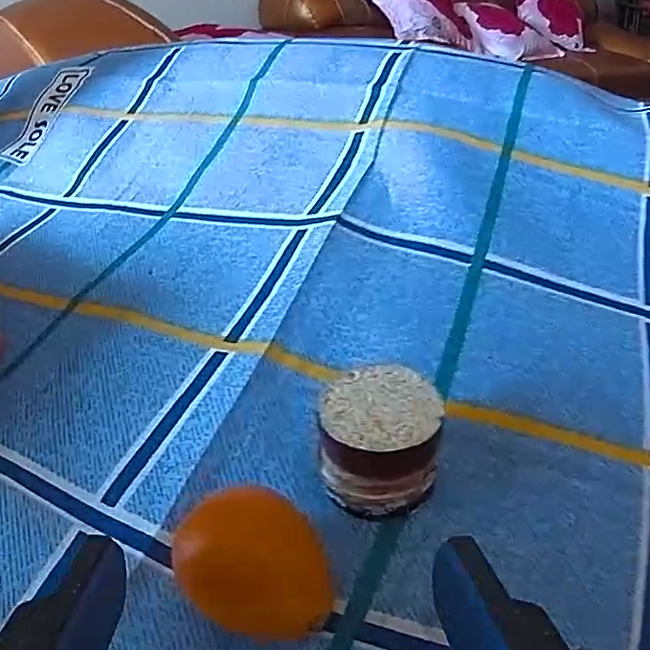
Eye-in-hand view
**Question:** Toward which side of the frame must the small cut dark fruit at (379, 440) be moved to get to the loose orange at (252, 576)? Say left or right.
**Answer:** left

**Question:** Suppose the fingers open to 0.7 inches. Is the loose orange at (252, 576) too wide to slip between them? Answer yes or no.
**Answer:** Yes.

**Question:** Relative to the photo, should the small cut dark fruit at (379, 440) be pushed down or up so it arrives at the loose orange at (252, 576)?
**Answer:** down

